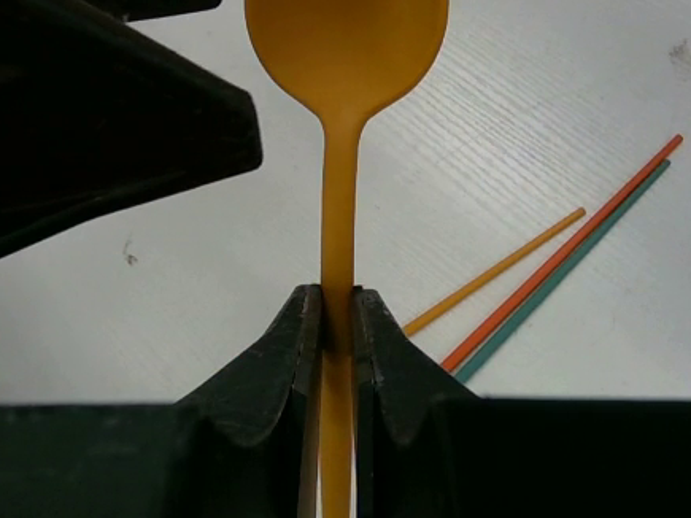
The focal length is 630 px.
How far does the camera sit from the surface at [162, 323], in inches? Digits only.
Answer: 15.9
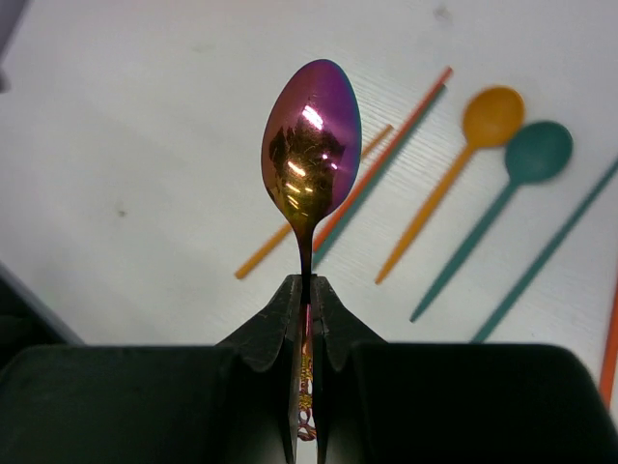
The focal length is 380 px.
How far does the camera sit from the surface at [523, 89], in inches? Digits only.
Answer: 11.3
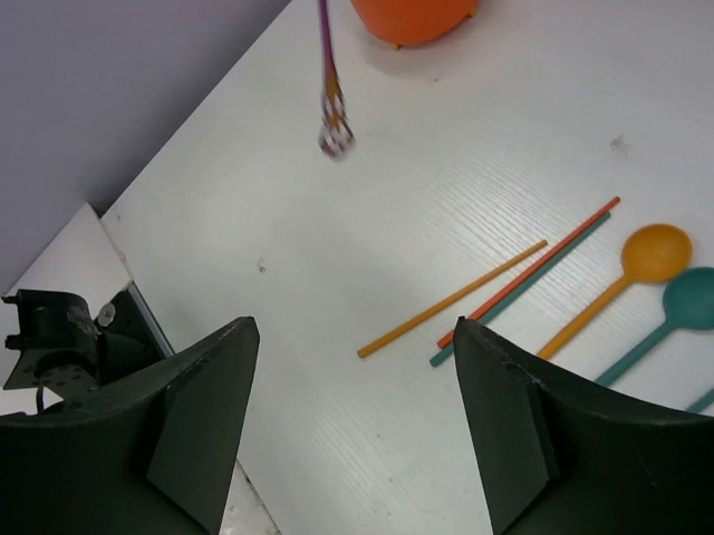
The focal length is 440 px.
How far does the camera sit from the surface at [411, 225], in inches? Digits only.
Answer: 16.5
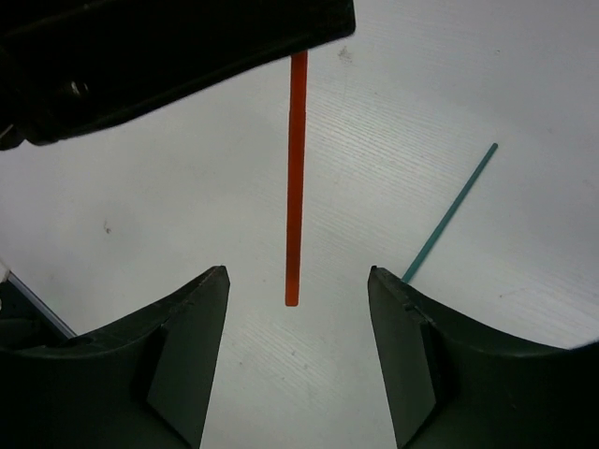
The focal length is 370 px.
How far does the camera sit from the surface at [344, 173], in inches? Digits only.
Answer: 14.2
